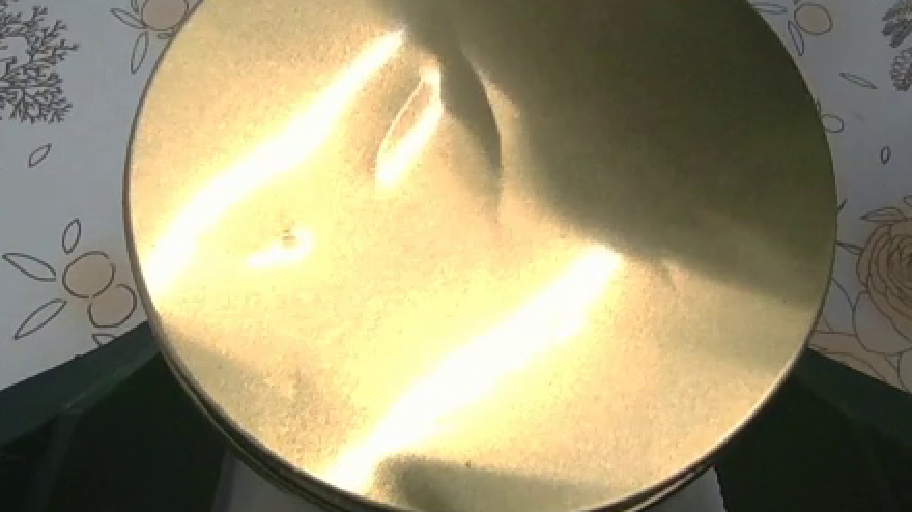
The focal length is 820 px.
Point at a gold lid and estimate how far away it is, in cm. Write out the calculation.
Location: (483, 202)
Opposite edges: (136, 130), (823, 287)
Size in pixels = sqrt((823 - 136)^2 + (287 - 130)^2) = 705 px
Physical size: about 7.9 cm
Distance from the camera = focal length * physical size / size in pixels = 820 * 7.9 / 705 = 9.2 cm
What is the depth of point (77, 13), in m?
0.175
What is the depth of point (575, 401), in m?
0.083
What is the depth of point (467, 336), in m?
0.085
